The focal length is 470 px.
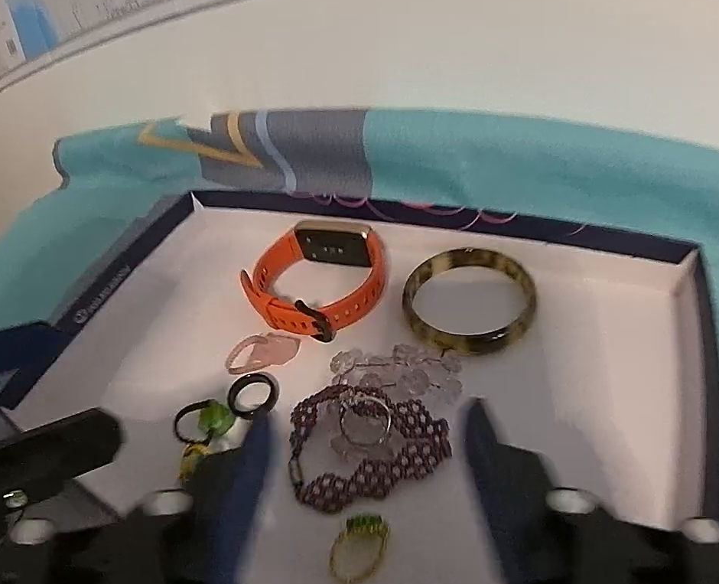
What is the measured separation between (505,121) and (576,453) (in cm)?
19.5

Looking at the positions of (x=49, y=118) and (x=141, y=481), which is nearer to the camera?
(x=141, y=481)

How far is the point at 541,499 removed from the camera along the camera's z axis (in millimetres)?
77

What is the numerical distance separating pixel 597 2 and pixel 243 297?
0.252 metres

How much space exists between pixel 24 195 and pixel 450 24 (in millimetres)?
807

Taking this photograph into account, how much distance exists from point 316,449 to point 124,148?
0.388 meters

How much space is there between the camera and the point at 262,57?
1.027ft

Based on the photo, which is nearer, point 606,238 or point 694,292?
point 694,292

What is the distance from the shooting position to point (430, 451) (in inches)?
6.12

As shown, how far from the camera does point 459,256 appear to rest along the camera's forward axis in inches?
8.96

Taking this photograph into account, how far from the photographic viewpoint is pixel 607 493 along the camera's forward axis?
0.136 m

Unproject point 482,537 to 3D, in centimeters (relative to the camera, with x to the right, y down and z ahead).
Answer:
(4.0, 8.1, 13.7)

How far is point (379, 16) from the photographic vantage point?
10.11 inches

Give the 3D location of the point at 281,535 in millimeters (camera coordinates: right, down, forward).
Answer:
(-28, 86, 150)

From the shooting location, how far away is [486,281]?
221mm

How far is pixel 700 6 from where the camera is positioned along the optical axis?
16.3cm

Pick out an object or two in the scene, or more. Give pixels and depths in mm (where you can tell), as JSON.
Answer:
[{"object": "green-stone ring", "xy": [211, 420]}, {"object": "silver ring", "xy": [364, 420]}, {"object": "pink clip", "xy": [265, 355], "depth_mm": 208}, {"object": "white-lined tray", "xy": [609, 382], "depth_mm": 168}, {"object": "purple beaded bracelet", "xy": [402, 458]}]

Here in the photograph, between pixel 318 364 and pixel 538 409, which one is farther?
pixel 318 364
